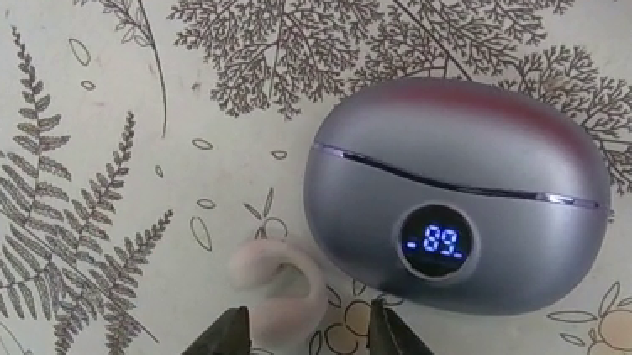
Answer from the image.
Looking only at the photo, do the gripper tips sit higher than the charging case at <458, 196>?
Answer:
No.
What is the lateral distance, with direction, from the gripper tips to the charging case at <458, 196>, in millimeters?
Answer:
Compared with the fingertips, the charging case at <458, 196> sits off to the side by 29 millimeters to the right.
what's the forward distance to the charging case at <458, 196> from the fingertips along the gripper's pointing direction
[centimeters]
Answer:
The fingertips would come level with the charging case at <458, 196> after a forward move of 0.8 centimeters.
